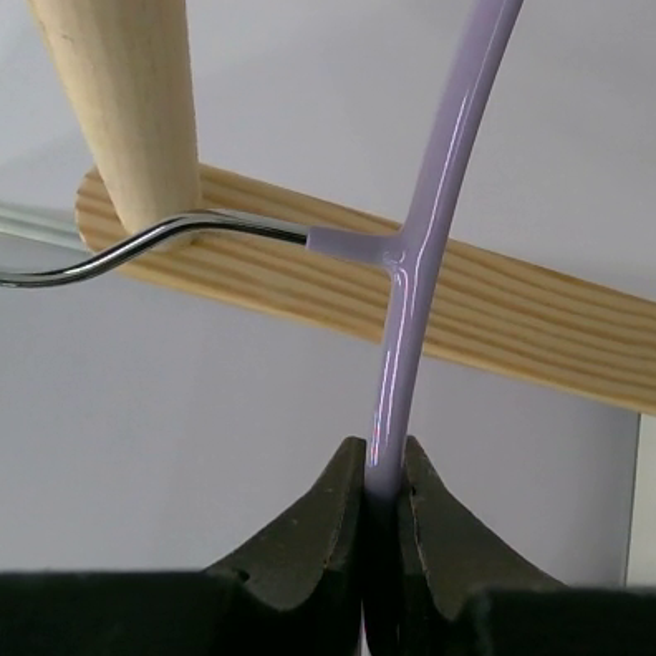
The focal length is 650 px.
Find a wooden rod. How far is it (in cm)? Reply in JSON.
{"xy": [111, 19], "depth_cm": 10.5}
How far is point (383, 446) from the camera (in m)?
0.108
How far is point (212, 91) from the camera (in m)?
0.469
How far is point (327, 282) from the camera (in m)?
0.241
